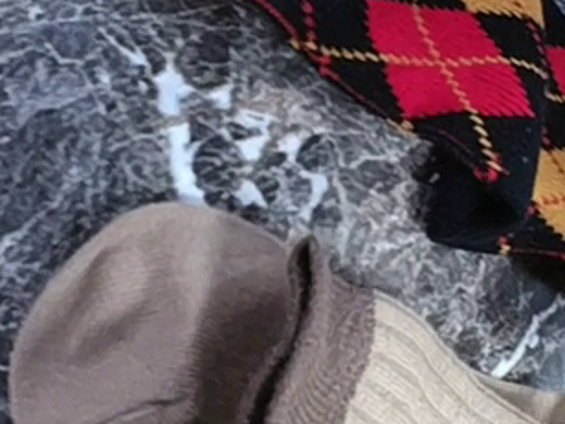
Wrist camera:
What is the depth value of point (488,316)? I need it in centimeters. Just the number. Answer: 17.2
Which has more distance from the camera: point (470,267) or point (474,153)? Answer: point (470,267)
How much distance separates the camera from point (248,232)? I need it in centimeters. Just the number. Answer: 13.6
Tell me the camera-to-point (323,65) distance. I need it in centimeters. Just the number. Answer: 14.8
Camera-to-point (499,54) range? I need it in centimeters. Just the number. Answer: 15.9
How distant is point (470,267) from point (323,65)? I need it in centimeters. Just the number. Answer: 6.9
